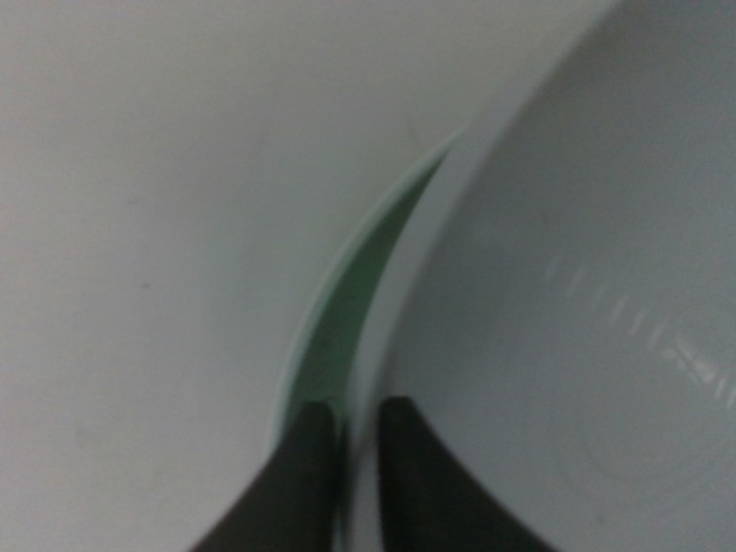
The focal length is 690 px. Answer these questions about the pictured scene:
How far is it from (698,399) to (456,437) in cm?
6.9

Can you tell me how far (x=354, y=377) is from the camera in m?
0.165

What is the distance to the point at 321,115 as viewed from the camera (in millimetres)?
163

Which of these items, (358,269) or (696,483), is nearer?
(358,269)

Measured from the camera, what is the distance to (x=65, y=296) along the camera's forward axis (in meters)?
0.148

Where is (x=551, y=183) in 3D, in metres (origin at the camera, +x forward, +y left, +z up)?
(0.155, -0.040, 0.020)

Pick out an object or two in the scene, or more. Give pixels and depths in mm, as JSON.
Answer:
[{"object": "grey-blue bowl", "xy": [612, 307], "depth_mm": 166}, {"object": "green bowl", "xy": [344, 299], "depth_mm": 167}]

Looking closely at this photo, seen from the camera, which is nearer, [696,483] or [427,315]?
[427,315]

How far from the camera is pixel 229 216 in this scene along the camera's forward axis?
0.158 metres

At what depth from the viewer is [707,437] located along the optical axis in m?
0.189

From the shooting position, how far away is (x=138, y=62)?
14.8 centimetres

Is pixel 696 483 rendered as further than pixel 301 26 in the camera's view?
Yes

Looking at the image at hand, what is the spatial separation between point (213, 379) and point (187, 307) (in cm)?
1.8

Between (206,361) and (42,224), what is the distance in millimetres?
46

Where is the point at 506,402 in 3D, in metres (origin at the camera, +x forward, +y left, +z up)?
(0.163, -0.032, -0.029)

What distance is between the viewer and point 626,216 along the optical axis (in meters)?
0.161

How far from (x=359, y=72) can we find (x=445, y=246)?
0.153 ft

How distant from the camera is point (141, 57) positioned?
14.8 centimetres
